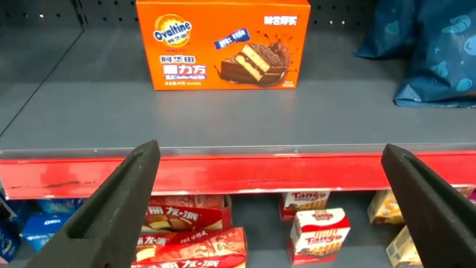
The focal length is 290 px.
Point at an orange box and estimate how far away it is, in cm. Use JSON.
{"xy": [224, 44], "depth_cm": 30.2}
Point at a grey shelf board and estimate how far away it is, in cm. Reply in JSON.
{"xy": [11, 68], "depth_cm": 36.1}
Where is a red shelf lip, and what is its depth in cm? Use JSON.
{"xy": [230, 174], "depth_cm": 28.5}
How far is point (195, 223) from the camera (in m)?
0.597
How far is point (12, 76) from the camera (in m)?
0.350
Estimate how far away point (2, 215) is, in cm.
57.3
